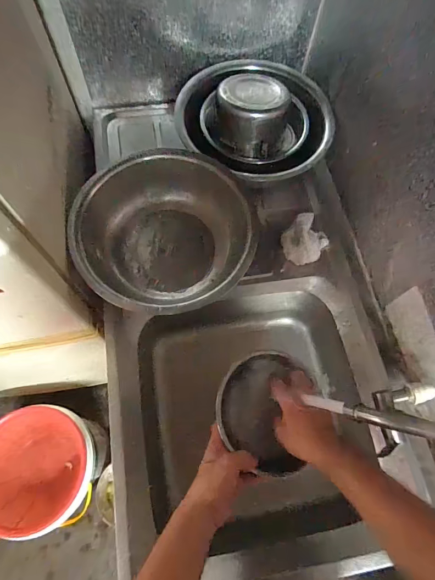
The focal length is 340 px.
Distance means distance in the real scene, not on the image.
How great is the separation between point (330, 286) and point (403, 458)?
0.33m

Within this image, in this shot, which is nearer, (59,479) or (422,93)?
(422,93)

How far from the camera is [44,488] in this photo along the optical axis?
103.1 cm

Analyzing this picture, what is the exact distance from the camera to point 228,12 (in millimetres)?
725

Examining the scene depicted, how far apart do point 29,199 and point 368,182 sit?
601 millimetres

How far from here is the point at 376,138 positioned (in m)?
0.63

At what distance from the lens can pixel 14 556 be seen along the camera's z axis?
45.94 inches

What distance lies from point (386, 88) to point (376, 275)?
334 mm

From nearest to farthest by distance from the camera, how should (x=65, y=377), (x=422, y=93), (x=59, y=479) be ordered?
1. (x=422, y=93)
2. (x=59, y=479)
3. (x=65, y=377)

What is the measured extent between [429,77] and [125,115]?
0.67 metres

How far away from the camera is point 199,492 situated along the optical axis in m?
0.42

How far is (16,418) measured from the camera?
1040 mm

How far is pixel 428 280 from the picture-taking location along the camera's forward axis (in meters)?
0.54

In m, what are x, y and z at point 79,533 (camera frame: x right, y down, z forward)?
(-0.486, 0.861, 1.206)

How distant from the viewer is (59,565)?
1172mm

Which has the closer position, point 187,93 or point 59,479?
point 187,93

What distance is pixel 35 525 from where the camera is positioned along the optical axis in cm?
97.8

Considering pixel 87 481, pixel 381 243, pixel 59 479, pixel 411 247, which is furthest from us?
pixel 59 479

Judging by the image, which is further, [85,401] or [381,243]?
[85,401]

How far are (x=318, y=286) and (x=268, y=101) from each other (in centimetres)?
39.9

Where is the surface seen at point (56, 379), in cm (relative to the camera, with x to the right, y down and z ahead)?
(-55.2, 30.8, 116.9)

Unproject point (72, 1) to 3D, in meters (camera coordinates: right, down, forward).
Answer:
(-0.280, -0.556, 0.657)

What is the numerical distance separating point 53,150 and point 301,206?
1.774ft
